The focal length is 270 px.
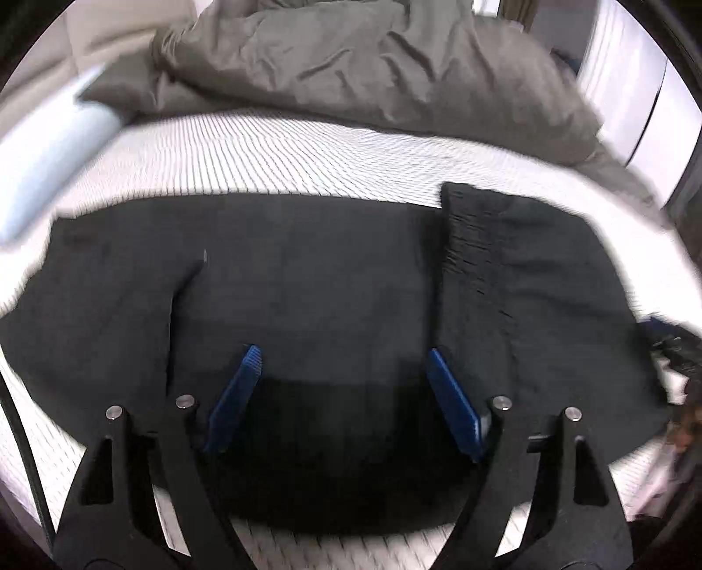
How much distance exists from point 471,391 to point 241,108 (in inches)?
20.57

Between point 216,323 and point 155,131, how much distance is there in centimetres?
47.5

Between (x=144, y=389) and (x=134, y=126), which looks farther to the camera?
(x=134, y=126)

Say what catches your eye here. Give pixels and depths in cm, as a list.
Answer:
- white honeycomb mattress (272, 154): 32.1 cm

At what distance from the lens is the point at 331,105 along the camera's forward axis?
38.0 cm

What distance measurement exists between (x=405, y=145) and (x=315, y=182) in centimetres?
17.8

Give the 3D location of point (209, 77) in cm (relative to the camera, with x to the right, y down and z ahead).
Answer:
(-24.1, -35.9, 34.3)

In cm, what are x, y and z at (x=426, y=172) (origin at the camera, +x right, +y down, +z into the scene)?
(11.0, -14.2, 33.5)

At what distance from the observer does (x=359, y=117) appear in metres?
0.390

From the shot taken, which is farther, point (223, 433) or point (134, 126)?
point (134, 126)

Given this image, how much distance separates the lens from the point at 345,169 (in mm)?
314

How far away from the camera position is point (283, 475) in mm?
88

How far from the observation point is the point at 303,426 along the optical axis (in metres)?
0.103

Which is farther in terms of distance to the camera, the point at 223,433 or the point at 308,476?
the point at 308,476

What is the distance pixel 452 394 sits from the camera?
0.081 meters

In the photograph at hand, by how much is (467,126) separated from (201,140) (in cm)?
44.1

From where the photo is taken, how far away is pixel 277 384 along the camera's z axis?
0.371ft

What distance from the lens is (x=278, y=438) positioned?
98 mm
